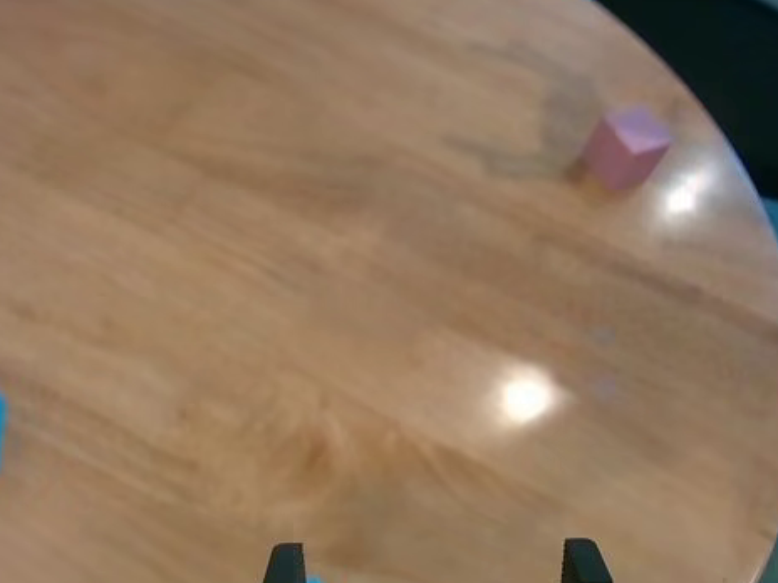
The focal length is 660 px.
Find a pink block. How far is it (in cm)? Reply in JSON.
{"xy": [629, 141], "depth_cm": 34.5}
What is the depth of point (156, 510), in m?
0.24
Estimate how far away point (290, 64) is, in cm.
37.0
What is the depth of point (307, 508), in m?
0.25
